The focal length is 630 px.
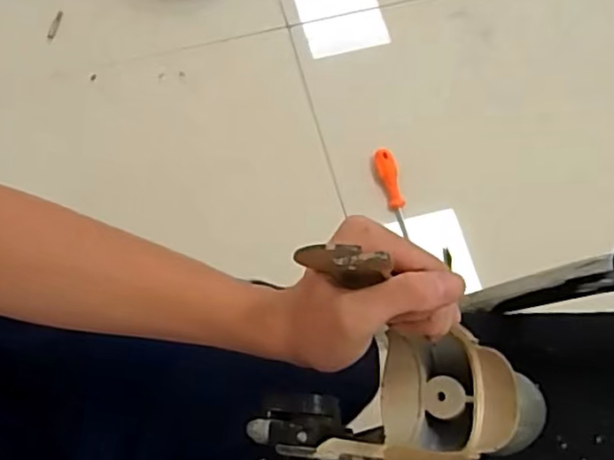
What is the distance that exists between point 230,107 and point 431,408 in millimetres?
815

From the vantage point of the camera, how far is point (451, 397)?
0.454 metres

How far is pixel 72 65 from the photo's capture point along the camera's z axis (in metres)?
1.121

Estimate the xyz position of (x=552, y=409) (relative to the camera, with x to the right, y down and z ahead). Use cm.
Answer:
(21.1, 15.7, 58.7)

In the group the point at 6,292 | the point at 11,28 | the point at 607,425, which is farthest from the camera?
the point at 11,28

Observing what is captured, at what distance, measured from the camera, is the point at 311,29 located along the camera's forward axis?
3.931ft

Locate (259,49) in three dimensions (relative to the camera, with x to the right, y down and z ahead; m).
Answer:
(-0.096, -0.342, 1.172)

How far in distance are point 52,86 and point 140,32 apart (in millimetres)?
195

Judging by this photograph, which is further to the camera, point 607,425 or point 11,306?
point 607,425

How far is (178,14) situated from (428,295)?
1.024 m

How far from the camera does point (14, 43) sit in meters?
1.120

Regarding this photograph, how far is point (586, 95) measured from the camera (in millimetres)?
1174

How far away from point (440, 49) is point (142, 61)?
56.0 centimetres

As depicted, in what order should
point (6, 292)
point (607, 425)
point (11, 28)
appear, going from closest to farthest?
1. point (6, 292)
2. point (607, 425)
3. point (11, 28)

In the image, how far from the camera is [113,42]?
44.86 inches

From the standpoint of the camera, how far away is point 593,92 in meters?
1.175

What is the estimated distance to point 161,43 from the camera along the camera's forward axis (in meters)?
1.153

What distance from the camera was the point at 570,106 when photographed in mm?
1163

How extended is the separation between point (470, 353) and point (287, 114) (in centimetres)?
80.0

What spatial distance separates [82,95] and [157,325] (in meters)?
0.888

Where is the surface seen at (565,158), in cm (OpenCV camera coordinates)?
(44.4, -12.8, 115.6)

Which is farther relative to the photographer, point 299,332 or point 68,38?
point 68,38

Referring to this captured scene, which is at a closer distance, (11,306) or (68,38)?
(11,306)
